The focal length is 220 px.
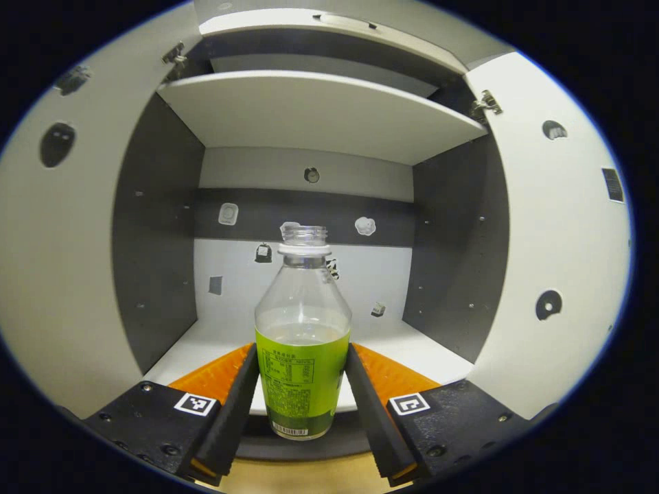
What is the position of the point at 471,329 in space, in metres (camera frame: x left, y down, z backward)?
(-0.237, 0.149, -0.281)

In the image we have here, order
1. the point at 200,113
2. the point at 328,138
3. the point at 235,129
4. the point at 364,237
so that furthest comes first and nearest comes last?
the point at 364,237
the point at 328,138
the point at 235,129
the point at 200,113

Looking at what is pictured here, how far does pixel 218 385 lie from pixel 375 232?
0.442 metres

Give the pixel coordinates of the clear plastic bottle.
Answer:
(303,343)

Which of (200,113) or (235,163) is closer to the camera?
(200,113)

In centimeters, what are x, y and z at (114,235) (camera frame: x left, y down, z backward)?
(22.0, -1.5, -14.4)

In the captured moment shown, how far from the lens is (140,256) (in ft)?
0.651

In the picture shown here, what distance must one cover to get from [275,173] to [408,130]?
0.277 metres

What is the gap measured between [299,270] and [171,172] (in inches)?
11.76

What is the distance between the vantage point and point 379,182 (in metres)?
0.477

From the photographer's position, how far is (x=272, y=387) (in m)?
0.109

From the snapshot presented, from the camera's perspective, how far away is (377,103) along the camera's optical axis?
24.0cm

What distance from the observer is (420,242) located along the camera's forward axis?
47.0 centimetres

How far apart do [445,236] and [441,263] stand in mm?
59

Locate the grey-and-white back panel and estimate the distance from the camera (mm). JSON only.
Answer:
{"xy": [240, 288], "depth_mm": 415}

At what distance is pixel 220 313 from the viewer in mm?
407

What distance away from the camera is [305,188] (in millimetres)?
437

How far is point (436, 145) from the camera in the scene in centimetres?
34.7

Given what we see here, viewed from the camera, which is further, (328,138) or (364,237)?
(364,237)
